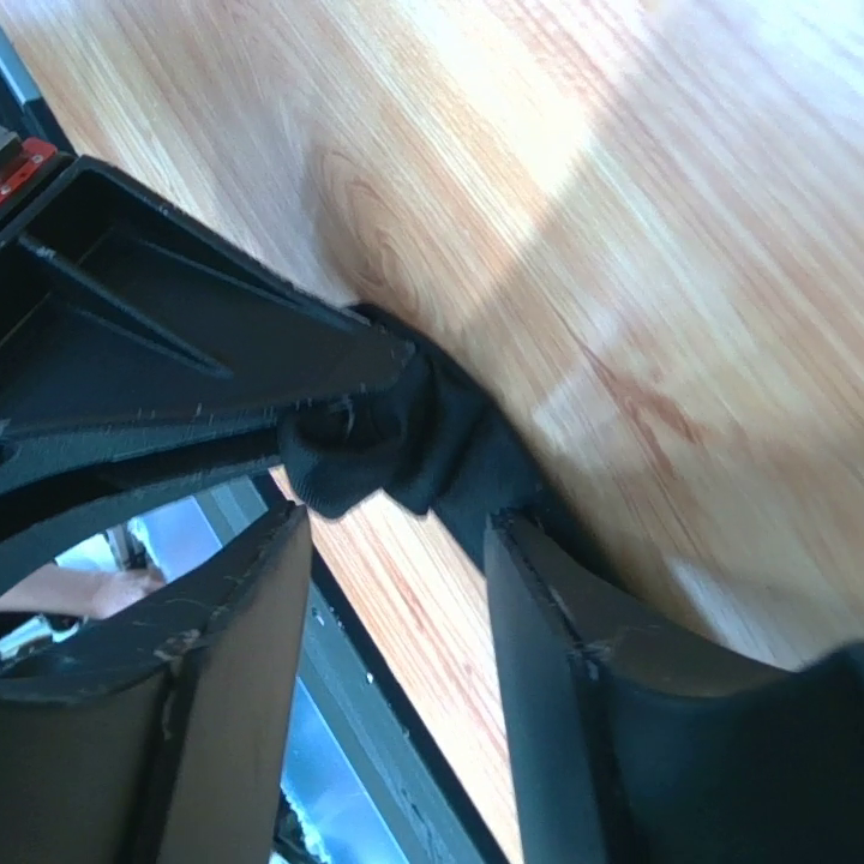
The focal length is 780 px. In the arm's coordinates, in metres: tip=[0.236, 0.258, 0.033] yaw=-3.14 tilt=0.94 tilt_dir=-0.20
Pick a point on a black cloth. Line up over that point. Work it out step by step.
Black cloth: at (419, 439)
Going straight down, the gripper lands at: (478, 471)
Offset right in the image ~ -0.011 m
Offset up in the image ~ 0.005 m
Image right, in the arm's axes = (cos(yaw), sin(yaw)) = (cos(-3.14), sin(-3.14)) = (-1.000, -0.002)
Image up, in the arm's axes = (-sin(yaw), cos(yaw)) = (0.002, -1.000)
Move = offset right * image right + offset up * image up = -0.011 * (-1.000, -0.002) + 0.005 * (0.002, -1.000) = (0.011, -0.005) m
Goal = tip + move = (0.236, 0.258) + (0.011, -0.005) = (0.247, 0.253) m
Length of the move = sqrt(0.011**2 + (-0.005)**2) = 0.012 m
Lined up before the move (within 0.02 m)? 0.012 < 0.02, so yes
